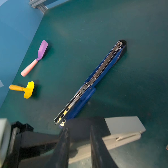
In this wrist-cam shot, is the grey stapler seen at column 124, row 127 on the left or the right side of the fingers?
I'd say right.

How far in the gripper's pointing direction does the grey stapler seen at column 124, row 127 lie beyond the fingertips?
0.03 m along the approach axis.

